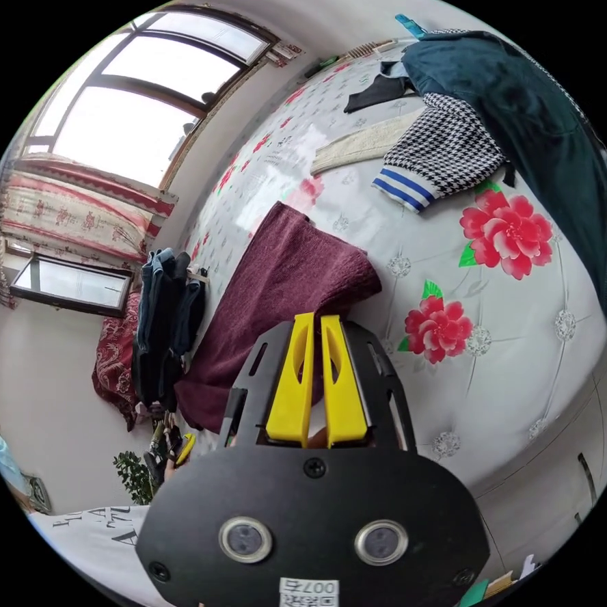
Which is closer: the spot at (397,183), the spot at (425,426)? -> The spot at (425,426)
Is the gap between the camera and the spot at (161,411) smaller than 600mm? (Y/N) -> N
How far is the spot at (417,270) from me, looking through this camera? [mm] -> About 230mm
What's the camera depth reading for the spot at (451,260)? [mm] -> About 201mm
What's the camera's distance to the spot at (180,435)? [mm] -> About 795mm
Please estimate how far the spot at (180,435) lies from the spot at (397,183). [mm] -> About 1373mm
